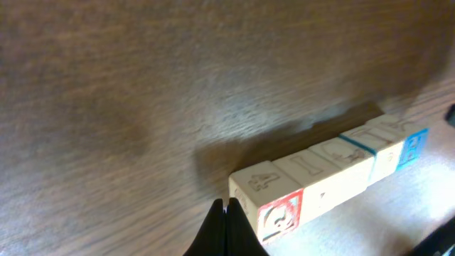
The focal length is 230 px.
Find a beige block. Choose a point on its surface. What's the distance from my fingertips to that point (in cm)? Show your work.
Where the fingertips would meet: at (226, 210), depth ≈ 9.5 cm
Beige block: at (267, 192), depth ≈ 11.9 cm
Forward = object depth − fingertip depth = 11.9 − 9.5 = 2.4 cm
Right of the fingertips ≈ 2.1 cm
Down from the fingertips ≈ -0.1 cm
Total distance = √(forward² + right² + down²) = √(2.4² + 2.1² + (-0.1)²) = 3.2 cm
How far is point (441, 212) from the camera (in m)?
0.400
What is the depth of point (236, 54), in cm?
10.8
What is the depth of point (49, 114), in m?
0.083
